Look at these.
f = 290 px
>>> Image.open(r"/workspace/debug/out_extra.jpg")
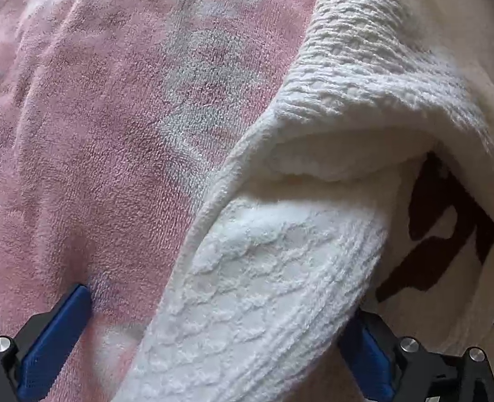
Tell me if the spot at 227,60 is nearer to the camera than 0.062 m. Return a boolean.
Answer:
false
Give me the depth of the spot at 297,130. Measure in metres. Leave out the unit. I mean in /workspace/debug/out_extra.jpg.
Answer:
0.086
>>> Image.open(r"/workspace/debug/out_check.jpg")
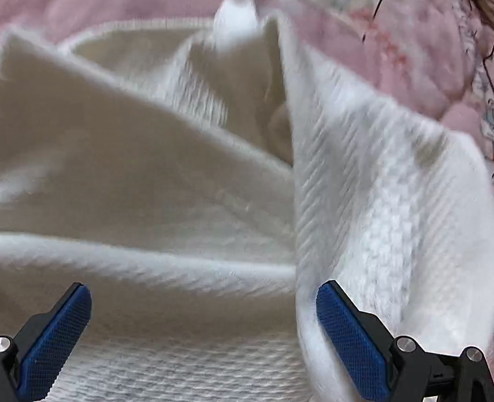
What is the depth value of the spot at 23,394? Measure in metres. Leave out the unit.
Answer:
0.041
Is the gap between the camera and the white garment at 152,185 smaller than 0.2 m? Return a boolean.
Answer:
true
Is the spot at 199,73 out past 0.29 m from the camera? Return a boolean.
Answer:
false
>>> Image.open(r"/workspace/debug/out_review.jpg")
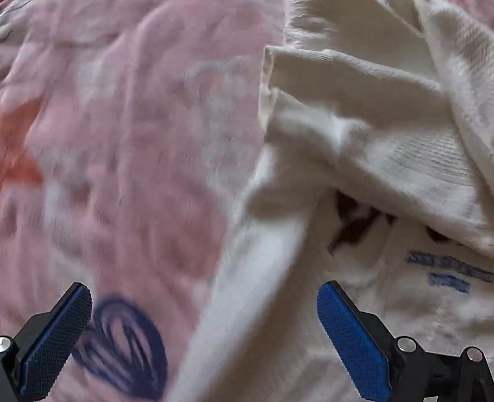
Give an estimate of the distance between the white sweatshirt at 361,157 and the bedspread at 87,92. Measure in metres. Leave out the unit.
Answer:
0.260
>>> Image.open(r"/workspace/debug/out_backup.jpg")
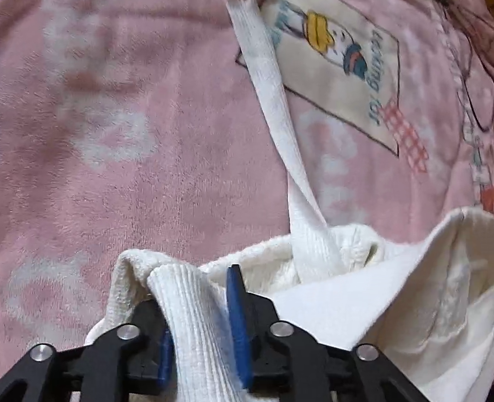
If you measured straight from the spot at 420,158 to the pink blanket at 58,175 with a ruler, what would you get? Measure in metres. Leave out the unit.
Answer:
0.317
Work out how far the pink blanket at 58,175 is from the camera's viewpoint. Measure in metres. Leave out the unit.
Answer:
0.128
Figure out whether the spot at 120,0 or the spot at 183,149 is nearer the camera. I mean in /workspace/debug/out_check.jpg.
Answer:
spot at 183,149
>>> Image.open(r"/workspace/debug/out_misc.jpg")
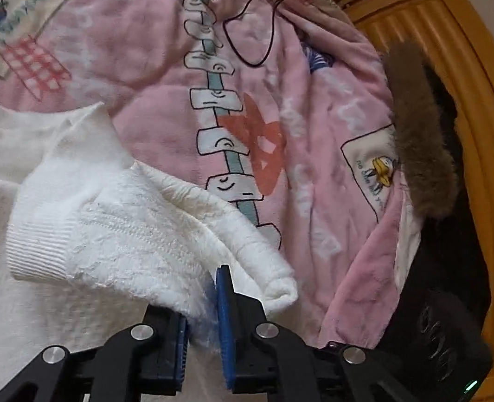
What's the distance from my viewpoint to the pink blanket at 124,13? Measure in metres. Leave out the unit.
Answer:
0.283
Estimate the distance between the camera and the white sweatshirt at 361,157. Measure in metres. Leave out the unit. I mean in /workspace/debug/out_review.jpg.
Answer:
0.213
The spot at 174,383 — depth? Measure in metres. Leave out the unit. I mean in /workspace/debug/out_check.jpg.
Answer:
0.116
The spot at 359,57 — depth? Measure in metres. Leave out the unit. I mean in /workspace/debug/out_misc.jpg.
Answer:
0.507
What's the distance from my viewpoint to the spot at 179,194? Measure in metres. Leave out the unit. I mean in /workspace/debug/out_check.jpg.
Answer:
0.142
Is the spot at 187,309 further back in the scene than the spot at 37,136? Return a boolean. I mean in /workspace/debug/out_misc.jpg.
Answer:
false
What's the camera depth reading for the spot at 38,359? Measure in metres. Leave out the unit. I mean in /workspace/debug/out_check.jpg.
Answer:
0.054
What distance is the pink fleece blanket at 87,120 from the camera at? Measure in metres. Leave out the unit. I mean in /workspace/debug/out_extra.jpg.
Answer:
0.105
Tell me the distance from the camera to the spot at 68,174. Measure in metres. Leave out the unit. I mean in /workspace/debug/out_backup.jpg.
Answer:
0.131
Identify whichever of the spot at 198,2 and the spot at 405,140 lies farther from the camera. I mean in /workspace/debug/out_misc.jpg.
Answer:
spot at 405,140
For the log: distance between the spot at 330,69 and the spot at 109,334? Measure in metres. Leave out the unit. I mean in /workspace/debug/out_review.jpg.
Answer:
0.301
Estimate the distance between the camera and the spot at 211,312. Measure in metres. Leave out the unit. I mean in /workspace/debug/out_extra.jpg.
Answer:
0.077
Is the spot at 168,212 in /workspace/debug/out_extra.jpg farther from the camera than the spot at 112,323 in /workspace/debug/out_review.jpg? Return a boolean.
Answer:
false
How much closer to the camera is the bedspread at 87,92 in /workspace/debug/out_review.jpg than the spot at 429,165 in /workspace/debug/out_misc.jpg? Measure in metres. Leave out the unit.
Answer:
0.191
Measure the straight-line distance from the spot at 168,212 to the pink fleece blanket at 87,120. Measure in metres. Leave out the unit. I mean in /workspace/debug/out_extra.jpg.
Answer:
0.056
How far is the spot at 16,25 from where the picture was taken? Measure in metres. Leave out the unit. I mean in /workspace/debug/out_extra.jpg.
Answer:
0.117
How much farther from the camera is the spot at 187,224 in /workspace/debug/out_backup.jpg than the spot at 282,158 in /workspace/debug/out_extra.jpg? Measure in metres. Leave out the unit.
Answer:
0.065
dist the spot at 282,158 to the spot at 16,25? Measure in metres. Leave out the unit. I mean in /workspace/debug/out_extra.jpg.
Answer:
0.197
